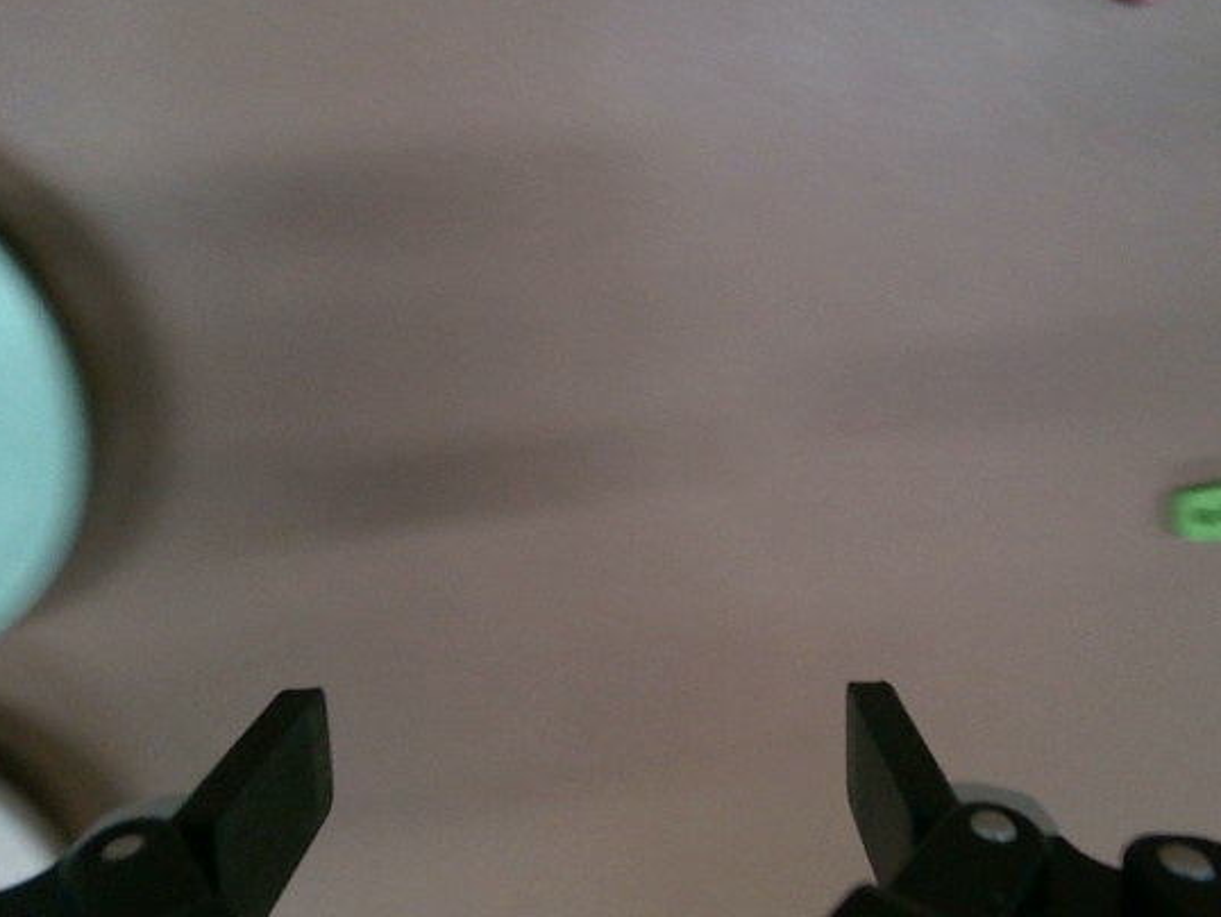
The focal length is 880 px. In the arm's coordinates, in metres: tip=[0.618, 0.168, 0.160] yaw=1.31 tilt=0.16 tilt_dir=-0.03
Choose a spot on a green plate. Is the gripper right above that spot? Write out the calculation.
Green plate: at (1, 400)
Going straight down, the gripper lands at: (599, 419)
Error right in the image ≈ -0.206 m
Error up in the image ≈ 0.014 m
Image right, in the arm's axes = (cos(yaw), sin(yaw)) = (cos(1.31), sin(1.31)) = (0.258, 0.966)
Image up, in the arm's axes = (-sin(yaw), cos(yaw)) = (-0.966, 0.258)
Move = error right × image right + error up × image up = -0.206 × (0.258, 0.966) + 0.014 × (-0.966, 0.258) = (-0.067, -0.195) m
New position = tip + move = (0.618, 0.168) + (-0.067, -0.195) = (0.551, -0.027) m
Length of the move = √((-0.067)² + (-0.195)²) = 0.206 m
Lined up (within 0.02 m)? 0.206 ≥ 0.02, so no
